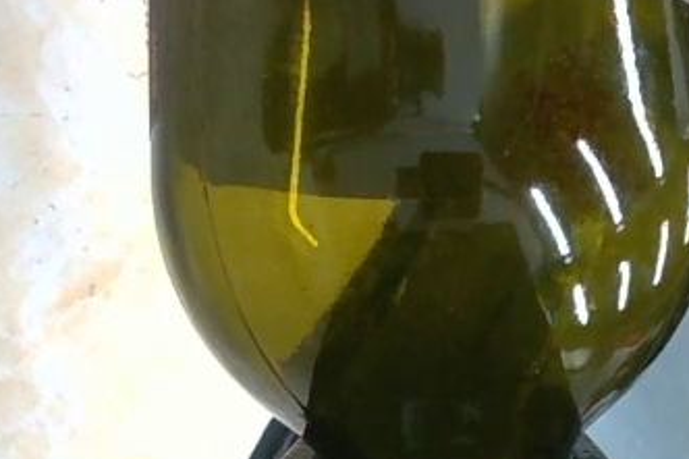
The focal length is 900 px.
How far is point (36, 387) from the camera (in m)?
0.19
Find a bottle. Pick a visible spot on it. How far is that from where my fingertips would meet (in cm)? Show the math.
Where the fingertips would meet: pixel (448, 441), depth ≈ 14.9 cm
Bottle: pixel (436, 115), depth ≈ 9.2 cm
Ahead = object depth - fingertip depth = 9.2 - 14.9 = -5.7 cm
Right of the fingertips ≈ -0.1 cm
Down from the fingertips ≈ -4.1 cm
Distance = √(ahead² + right² + down²) = √((-5.7)² + (-0.1)² + (-4.1)²) = 7.0 cm
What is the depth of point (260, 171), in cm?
9.6
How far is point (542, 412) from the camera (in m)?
0.10
